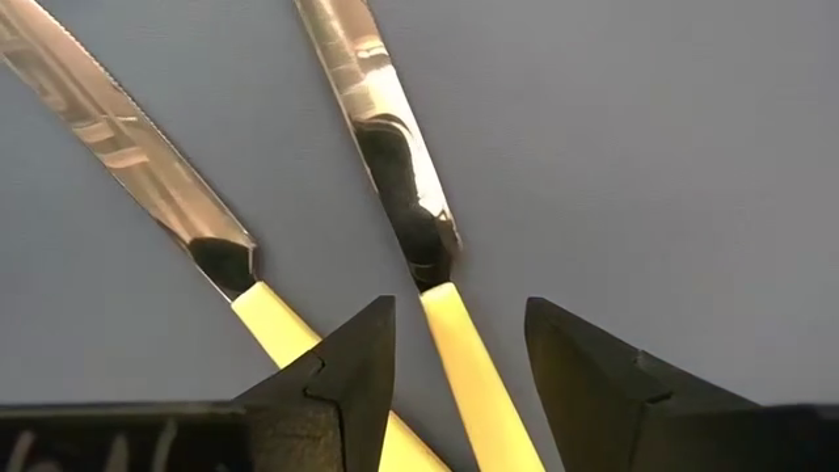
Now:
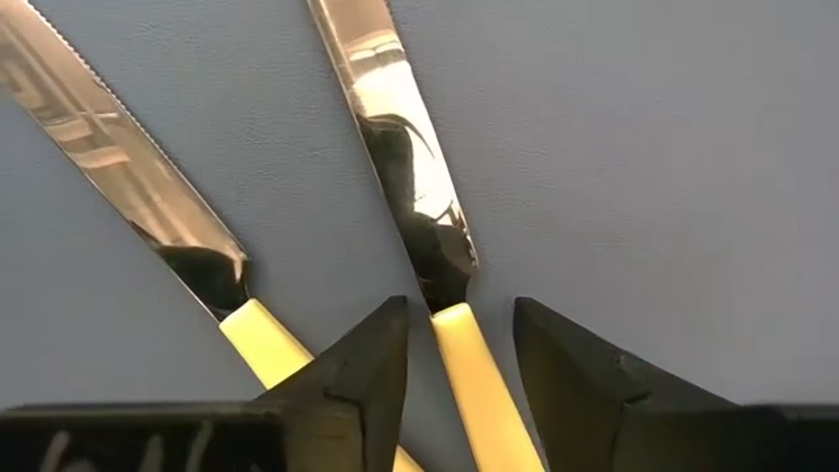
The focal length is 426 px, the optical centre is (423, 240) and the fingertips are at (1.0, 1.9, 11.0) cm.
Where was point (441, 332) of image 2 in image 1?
[430, 311]
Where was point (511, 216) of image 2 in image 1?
[493, 202]
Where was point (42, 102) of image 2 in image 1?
[67, 106]
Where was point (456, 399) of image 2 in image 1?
[449, 381]
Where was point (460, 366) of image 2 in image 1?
[450, 346]
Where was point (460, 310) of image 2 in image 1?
[446, 290]
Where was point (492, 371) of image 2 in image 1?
[481, 353]
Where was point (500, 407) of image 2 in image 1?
[493, 393]
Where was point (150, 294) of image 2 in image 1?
[171, 280]
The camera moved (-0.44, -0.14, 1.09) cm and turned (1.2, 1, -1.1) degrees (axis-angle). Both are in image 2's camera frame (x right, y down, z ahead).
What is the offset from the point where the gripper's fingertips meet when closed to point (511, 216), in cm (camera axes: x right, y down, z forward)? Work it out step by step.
Match in image 1: (493, 202)
Lens distortion: small
Without the rotation = (493, 202) rotated by (-1.2, -1, 1.1) degrees = (486, 212)
Parallax in x = 486 - 511 = -25 px
Pixels from centre = 486 - 423 = 63 px
Depth = (focal length * move right - pixels from centre * move ahead) / parallax = (426 * (-0.44) - 63 * 1.09) / (-25) = (-187.44 - 68.67) / (-25) = -256.11 / (-25) = 10.2 cm
Right of the camera = (x - centre x) * depth / focal length = (511 - 423) * 10.2 / 426 = 2.1 cm
Down from the camera = (y - centre y) * depth / focal length = (216 - 240) * 10.2 / 426 = -0.6 cm
From the fingertips = (right, down, depth) - fingertips = (2.1, -0.6, 10.2) - (1.0, 1.9, 11.0) = (1.1, -2.5, -0.8) cm
If I closed now, would that point be between the fingertips? no
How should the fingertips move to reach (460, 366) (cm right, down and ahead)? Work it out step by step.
Match in image 1: (450, 346)
Lens distortion: small
Without the rotation = (450, 346) rotated by (-1.2, -1, 1.1) degrees = (441, 356)
Parallax in x = 441 - 460 = -19 px
Pixels from centre = 441 - 423 = 18 px
Depth = (focal length * move right - pixels from centre * move ahead) / parallax = (426 * (-0.44) - 18 * 1.09) / (-19) = (-187.44 - 19.62) / (-19) = -207.06 / (-19) = 10.9 cm
Right of the camera = (x - centre x) * depth / focal length = (460 - 423) * 10.9 / 426 = 0.9 cm
Down from the camera = (y - centre y) * depth / focal length = (366 - 240) * 10.9 / 426 = 3.2 cm
From the fingertips = (right, down, depth) - fingertips = (0.9, 3.2, 10.9) - (1.0, 1.9, 11.0) = (-0.1, 1.3, -0.1) cm
If I closed now, would that point be between the fingertips? maybe
